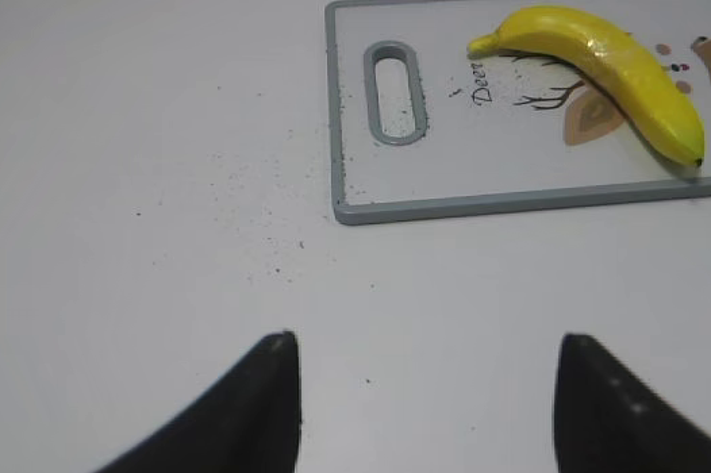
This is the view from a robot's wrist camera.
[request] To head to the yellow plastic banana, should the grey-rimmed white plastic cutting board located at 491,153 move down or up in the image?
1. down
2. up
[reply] 2
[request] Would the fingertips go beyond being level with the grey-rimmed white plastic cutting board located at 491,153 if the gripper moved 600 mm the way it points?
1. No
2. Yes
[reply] 2
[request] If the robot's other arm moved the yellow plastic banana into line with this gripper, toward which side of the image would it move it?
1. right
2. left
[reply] 2
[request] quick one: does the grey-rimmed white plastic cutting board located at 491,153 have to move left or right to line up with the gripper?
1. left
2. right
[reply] 1
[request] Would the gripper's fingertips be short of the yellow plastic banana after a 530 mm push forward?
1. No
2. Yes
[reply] 1
